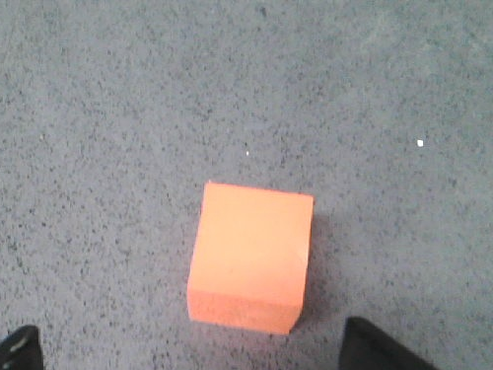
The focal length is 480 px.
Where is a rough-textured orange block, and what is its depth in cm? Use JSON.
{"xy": [248, 261], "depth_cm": 24.8}
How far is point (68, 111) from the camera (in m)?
0.371
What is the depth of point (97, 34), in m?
0.405
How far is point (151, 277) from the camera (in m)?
0.310
